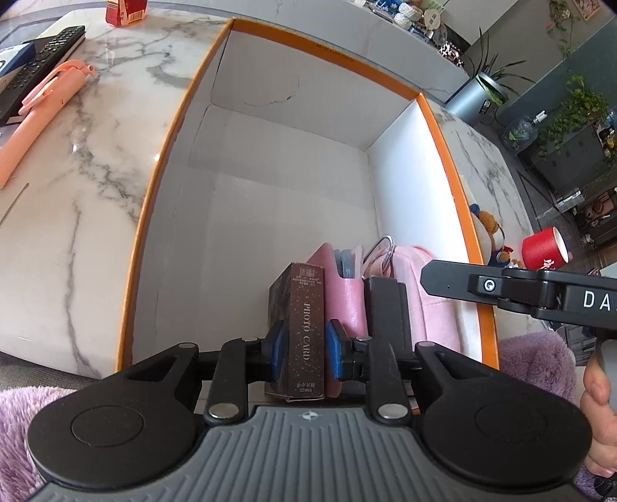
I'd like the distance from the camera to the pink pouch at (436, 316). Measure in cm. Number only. 17.5
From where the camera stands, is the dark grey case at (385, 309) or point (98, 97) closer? dark grey case at (385, 309)
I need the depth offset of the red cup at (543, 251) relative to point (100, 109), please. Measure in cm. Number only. 21.6
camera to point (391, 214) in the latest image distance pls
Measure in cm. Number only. 29.3
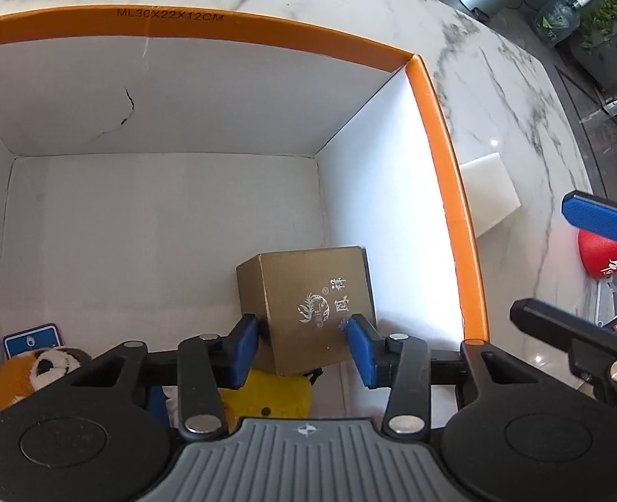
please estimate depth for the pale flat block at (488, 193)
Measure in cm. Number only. 28.1
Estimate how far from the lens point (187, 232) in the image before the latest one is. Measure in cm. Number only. 21.9
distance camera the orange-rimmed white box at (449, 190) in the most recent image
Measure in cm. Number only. 12.7
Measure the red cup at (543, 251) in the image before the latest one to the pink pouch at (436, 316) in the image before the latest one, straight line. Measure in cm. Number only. 46.7
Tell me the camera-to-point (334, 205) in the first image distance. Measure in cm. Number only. 30.0
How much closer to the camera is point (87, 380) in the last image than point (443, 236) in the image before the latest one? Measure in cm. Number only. 15.0
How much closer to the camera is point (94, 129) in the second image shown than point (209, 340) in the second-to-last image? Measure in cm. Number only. 4.4
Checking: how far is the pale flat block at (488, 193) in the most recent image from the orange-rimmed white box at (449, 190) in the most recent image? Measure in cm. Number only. 18.9
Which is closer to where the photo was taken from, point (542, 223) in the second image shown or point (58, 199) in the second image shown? point (58, 199) in the second image shown
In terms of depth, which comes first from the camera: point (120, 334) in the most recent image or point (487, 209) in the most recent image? point (120, 334) in the most recent image
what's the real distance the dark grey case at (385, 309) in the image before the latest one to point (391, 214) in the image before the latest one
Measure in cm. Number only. 15.4
